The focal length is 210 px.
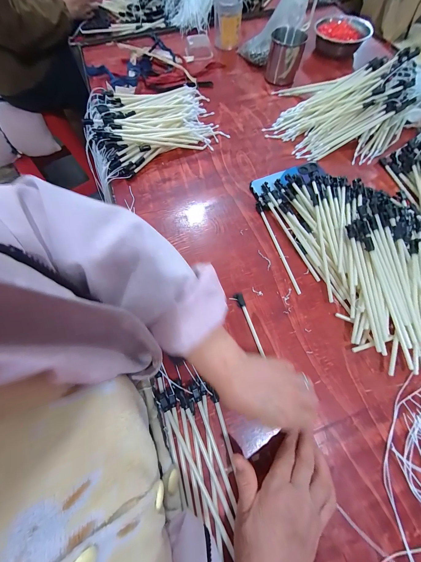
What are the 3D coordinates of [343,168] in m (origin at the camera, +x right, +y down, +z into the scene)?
(0.302, -0.256, 0.480)

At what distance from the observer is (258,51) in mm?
631

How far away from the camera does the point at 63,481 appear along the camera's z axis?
137 mm

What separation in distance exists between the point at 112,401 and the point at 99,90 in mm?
668

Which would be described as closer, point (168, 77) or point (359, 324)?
point (359, 324)

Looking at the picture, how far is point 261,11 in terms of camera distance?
0.811 m

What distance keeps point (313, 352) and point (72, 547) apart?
12.56 inches

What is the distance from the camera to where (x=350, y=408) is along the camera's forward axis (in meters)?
0.299

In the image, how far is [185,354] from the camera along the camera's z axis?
0.226 metres

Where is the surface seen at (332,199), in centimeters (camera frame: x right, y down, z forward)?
(23.2, -15.5, 40.1)

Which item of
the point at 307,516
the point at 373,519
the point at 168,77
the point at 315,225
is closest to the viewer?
the point at 307,516

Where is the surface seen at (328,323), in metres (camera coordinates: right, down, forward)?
(0.192, 0.069, 0.343)

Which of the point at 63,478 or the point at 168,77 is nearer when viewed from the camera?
the point at 63,478

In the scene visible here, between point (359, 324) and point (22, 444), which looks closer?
point (22, 444)

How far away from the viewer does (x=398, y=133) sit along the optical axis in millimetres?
500

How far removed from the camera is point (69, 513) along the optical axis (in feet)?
0.441

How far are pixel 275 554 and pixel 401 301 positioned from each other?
0.342m

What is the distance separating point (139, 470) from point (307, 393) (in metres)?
0.198

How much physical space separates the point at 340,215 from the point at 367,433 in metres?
0.342

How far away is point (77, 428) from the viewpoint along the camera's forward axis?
0.146m

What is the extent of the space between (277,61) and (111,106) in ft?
1.523

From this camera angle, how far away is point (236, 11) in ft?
2.052

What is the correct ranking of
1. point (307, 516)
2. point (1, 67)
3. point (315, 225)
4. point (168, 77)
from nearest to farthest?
1. point (307, 516)
2. point (315, 225)
3. point (168, 77)
4. point (1, 67)
